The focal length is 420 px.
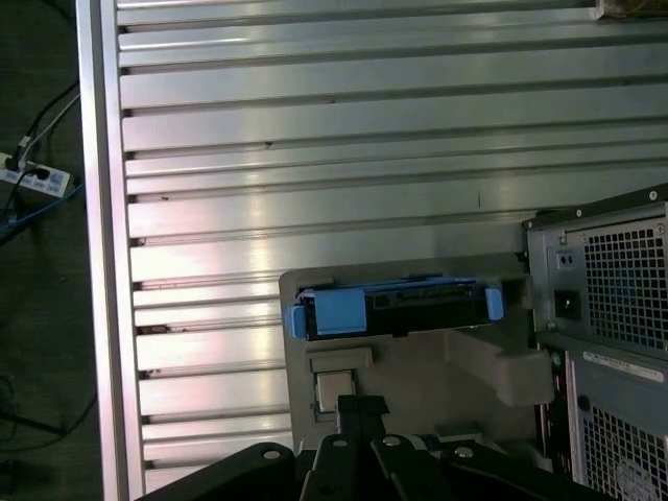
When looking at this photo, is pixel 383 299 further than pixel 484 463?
Yes

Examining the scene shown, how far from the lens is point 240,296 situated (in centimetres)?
37.4

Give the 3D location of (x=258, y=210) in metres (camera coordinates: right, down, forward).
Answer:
(-0.067, -0.041, 0.378)

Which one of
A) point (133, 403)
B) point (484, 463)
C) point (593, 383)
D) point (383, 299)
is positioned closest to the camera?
point (484, 463)

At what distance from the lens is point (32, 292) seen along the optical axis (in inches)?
45.53

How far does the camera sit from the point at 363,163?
0.38 m

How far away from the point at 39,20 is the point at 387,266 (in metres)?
1.41

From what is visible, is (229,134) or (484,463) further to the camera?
(229,134)

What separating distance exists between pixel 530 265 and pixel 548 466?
166mm

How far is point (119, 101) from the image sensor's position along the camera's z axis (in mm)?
378

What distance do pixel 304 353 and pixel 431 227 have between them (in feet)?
0.53

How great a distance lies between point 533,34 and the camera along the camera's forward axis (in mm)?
392

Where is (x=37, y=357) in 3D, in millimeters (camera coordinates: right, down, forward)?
(-828, 287, 1151)

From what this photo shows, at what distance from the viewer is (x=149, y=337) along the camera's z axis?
0.37 meters

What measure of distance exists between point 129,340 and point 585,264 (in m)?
0.39

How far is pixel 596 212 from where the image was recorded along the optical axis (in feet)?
0.91

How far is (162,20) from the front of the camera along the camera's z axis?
15.12 inches

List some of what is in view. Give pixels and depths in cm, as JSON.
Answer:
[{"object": "disk", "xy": [390, 308], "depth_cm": 22.1}]
